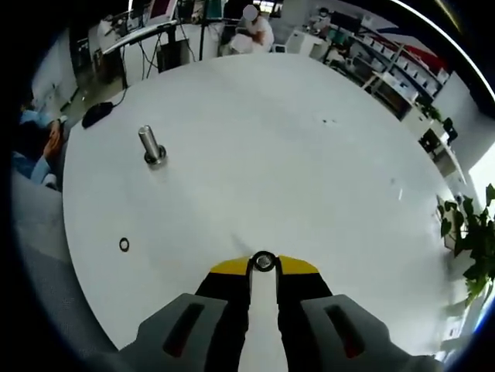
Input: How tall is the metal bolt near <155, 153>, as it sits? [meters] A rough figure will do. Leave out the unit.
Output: 0.07
